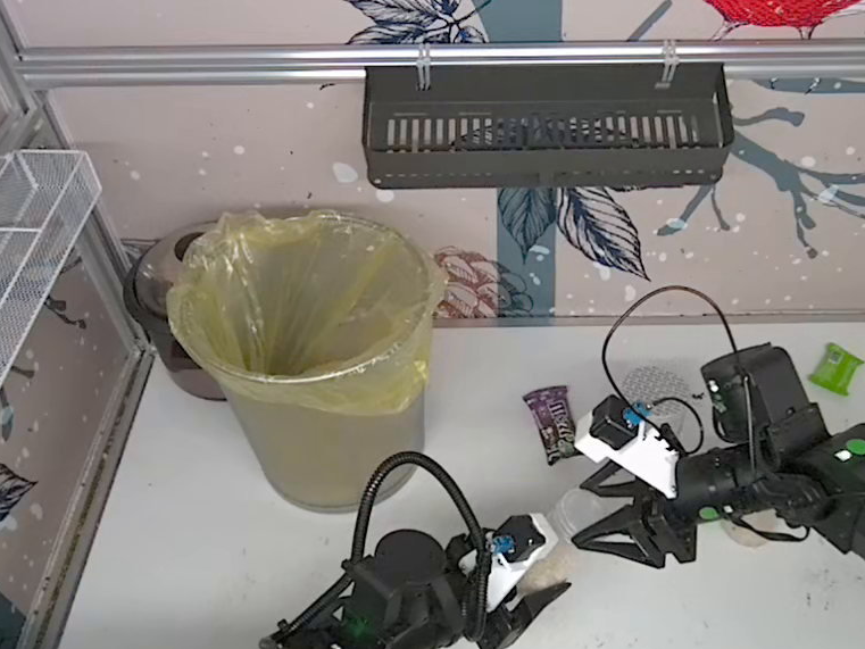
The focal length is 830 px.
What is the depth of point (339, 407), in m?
0.842
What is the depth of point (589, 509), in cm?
77.5
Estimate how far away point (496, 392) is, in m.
1.130
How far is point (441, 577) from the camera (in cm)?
65.0
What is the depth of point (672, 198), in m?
1.128
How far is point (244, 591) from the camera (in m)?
0.977
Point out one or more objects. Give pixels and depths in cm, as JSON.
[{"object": "bin with yellow bag", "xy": [314, 332], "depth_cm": 105.1}, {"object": "black hanging basket", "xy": [440, 127], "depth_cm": 108.7}, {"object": "grey metal bowl", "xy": [152, 263], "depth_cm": 109.7}]
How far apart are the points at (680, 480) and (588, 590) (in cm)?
33.2
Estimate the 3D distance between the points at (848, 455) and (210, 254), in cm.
68.6
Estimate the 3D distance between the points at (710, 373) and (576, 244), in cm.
59.4
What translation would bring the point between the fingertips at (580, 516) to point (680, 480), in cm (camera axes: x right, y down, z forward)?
7.4, -4.1, -7.5
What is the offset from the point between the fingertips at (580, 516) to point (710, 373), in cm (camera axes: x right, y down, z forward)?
8.9, -12.8, -11.4
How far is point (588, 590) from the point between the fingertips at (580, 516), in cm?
24.6
